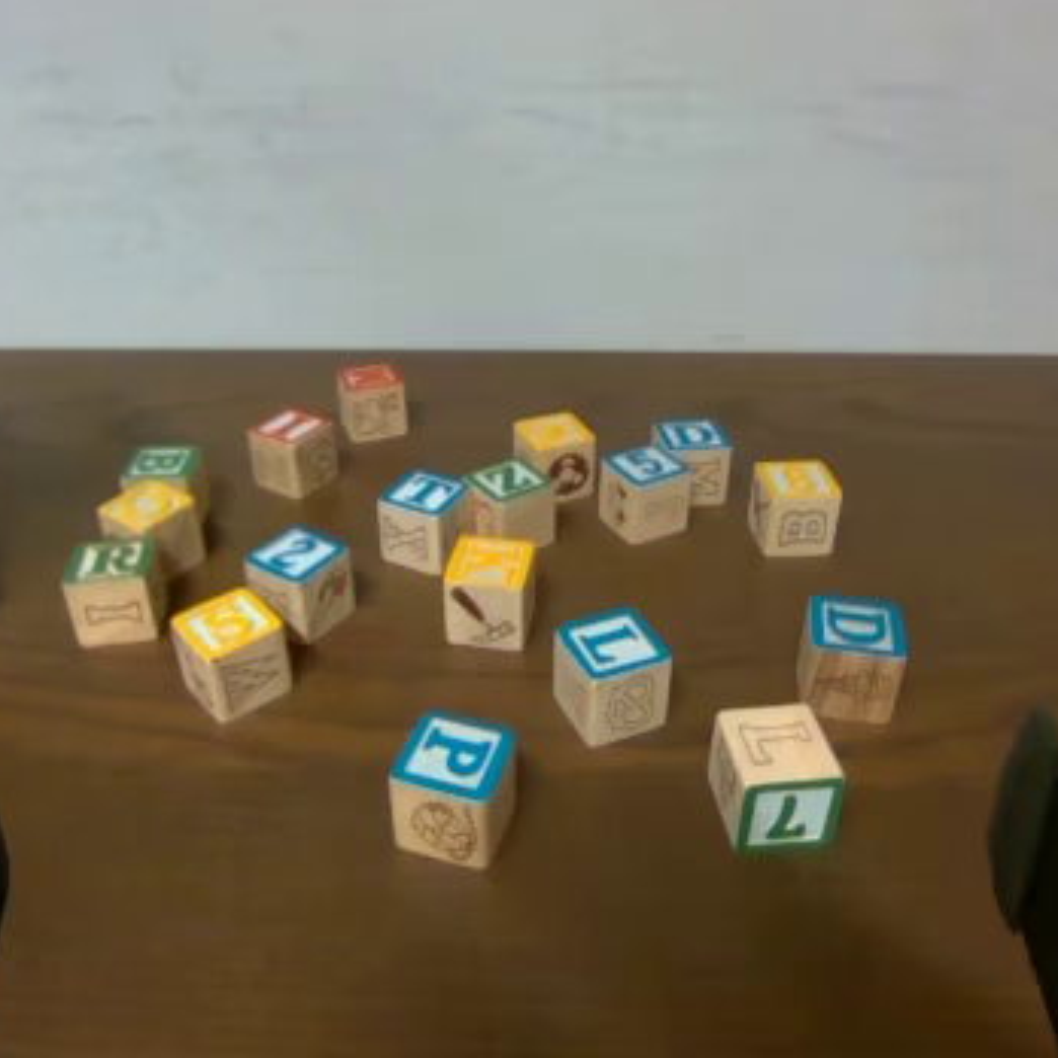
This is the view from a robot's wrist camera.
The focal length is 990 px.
Could the gripper sweep through the whole left half of the photo and hit the green-lettered cube seen at (776, 767)?
no
Suppose a coordinate system puts the block seen at (451, 785) at a higher x than the green-lettered cube seen at (776, 767). Toward which image side, right or left, does x increase?
left
